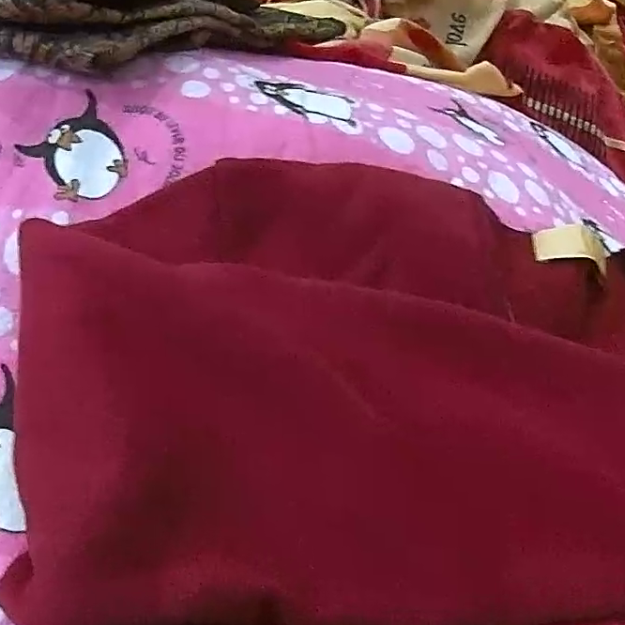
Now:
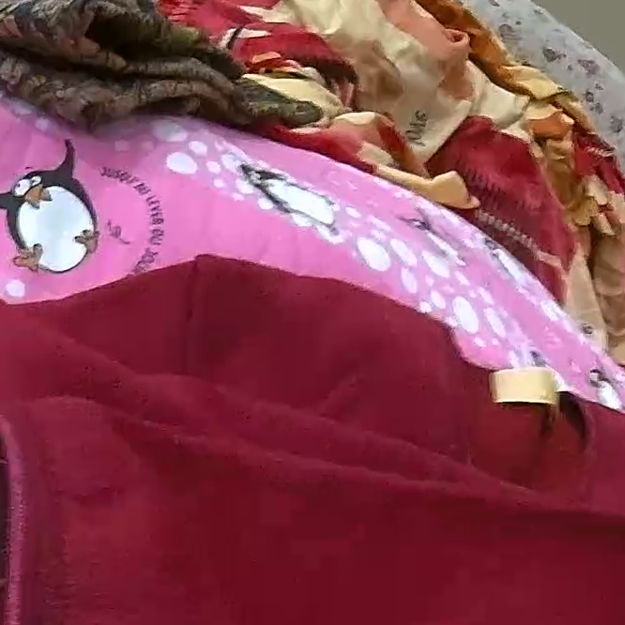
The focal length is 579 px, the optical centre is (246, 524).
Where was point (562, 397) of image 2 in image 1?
[617, 257]
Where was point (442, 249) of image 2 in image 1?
[478, 132]
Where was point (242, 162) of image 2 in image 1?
[257, 79]
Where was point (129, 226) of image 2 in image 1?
[154, 149]
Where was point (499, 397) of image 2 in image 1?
[540, 255]
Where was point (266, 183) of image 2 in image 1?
[282, 93]
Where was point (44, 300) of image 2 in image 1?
[85, 221]
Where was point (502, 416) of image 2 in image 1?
[543, 272]
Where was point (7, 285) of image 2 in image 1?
[52, 217]
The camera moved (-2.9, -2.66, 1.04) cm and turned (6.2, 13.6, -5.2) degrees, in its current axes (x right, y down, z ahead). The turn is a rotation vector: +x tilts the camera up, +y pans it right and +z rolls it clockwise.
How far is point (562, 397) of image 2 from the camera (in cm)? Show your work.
Same point in image 1: (617, 257)
Lens distortion: too large to triangulate
Depth ≈ 25.4 cm
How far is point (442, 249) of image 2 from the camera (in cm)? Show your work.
Same point in image 1: (478, 132)
Lens distortion: too large to triangulate
Depth ≈ 30.1 cm
